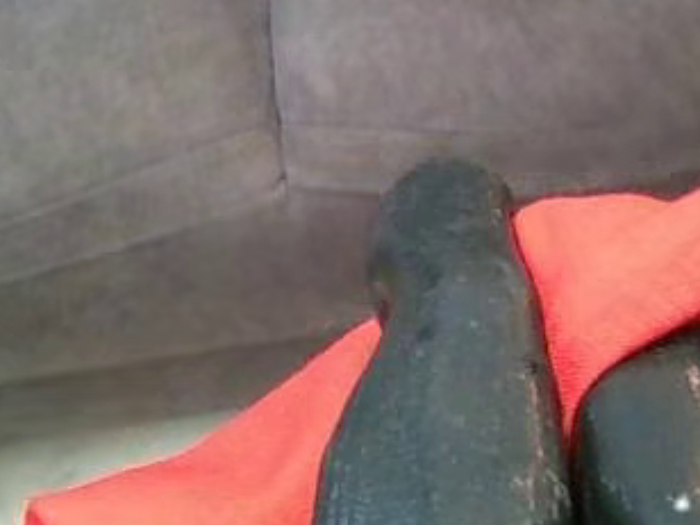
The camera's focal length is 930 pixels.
[INFO] the surface at (167, 326) distance from lens: 25.0 inches
[INFO] the surface at (603, 55) observed depth: 20.3 inches
[INFO] the surface at (317, 239) camera distance: 22.6 inches
